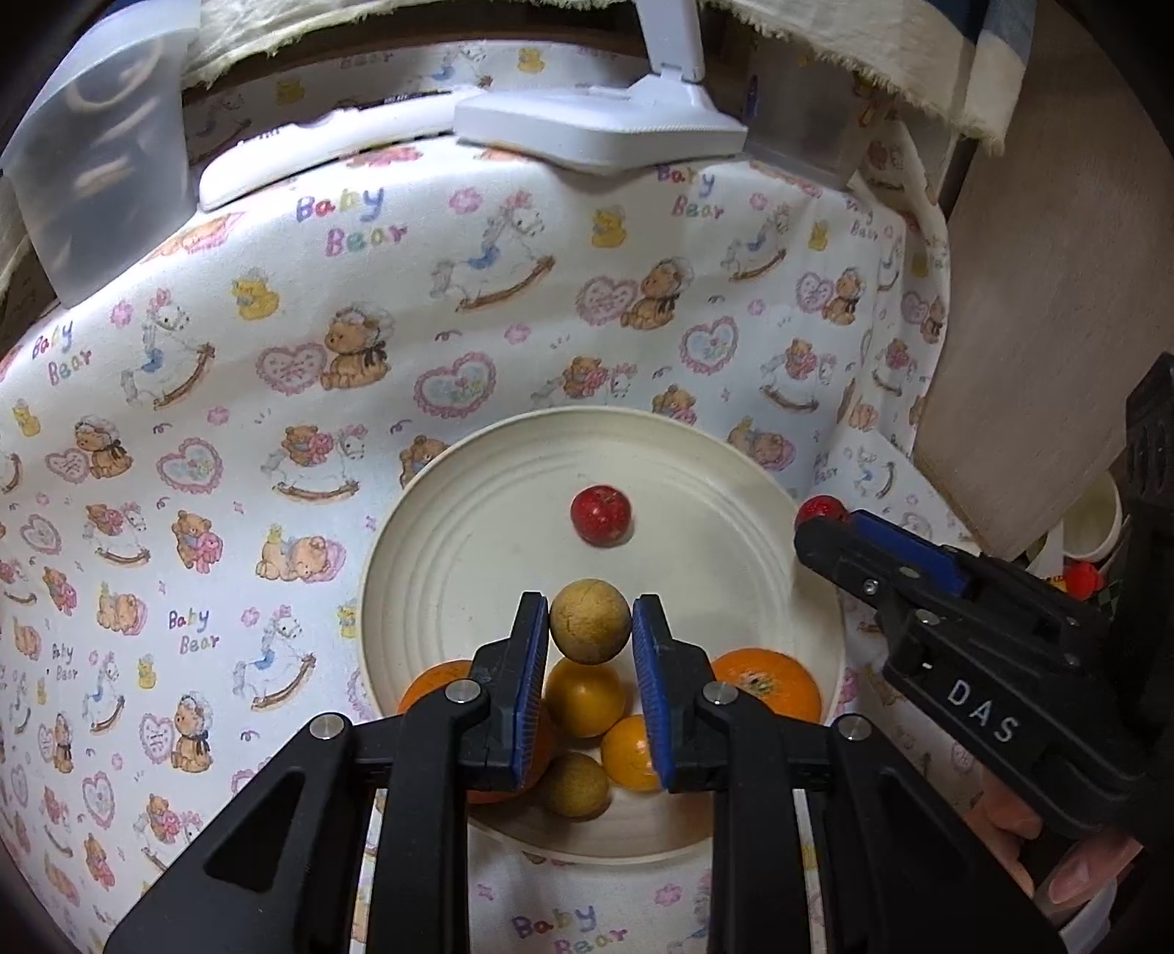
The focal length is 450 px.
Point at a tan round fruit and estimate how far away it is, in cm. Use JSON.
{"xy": [591, 622], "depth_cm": 11.5}
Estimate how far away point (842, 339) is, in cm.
23.1
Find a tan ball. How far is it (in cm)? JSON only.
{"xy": [577, 786], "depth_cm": 11.9}
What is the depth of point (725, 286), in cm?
19.9
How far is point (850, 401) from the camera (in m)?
0.260
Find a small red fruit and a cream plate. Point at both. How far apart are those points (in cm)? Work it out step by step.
Small red fruit: at (600, 514), depth: about 18.7 cm
Cream plate: at (441, 558), depth: about 18.2 cm
Offset in the image plane: about 7.0 cm
Depth offset = 18.7 - 18.2 = 0.5 cm
Straight-line distance = sqrt(offset in the image plane^2 + depth offset^2) = sqrt(7.0^2 + 0.5^2) = 7.0 cm
